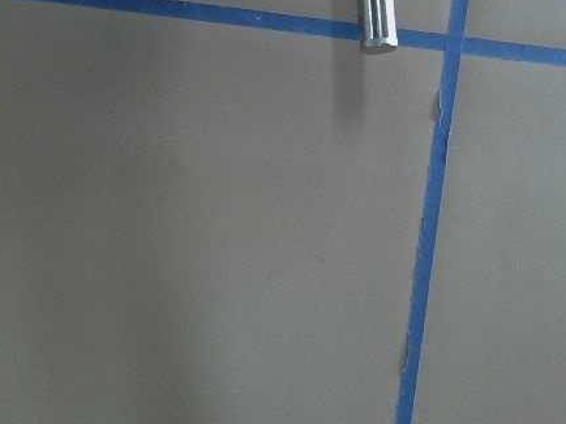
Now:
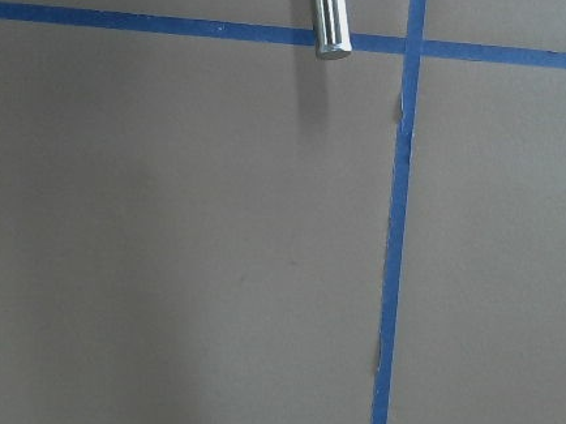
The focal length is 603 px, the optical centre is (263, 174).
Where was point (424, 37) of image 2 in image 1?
[465, 34]
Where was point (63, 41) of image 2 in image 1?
[97, 25]
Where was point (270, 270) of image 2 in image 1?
[299, 266]
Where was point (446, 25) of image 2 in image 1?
[489, 23]
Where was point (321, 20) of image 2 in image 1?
[368, 12]
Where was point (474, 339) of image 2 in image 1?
[502, 343]
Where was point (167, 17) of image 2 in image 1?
[204, 4]
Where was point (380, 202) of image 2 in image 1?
[413, 201]
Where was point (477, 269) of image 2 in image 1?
[509, 272]
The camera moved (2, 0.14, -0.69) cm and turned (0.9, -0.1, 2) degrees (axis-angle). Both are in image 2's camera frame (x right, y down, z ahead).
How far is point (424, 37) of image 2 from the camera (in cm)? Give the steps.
In image 1: (465, 34)
Lens distortion: small
Corrected for the turn = (465, 34) rotated by (-0.9, 0.1, -2) degrees = (461, 37)
Parallax in x = 461 - 424 = 37 px
Pixels from centre = 461 - 263 = 198 px
Depth = (focal length * move right - pixels from centre * move ahead) / parallax = (603 * 2 - 198 * (-0.69)) / 37 = (1206 - (-136.62)) / 37 = 1342.62 / 37 = 36.3 cm
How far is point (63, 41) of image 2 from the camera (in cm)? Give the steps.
In image 1: (97, 25)
Lens distortion: small
Corrected for the turn = (97, 25) rotated by (-0.9, 0.1, -2) degrees = (94, 41)
Parallax in x = 94 - 63 = 31 px
Pixels from centre = 94 - 263 = -169 px
Depth = (focal length * move right - pixels from centre * move ahead) / parallax = (603 * 2 - (-169) * (-0.69)) / 31 = (1206 - 116.61) / 31 = 1089.39 / 31 = 35.1 cm
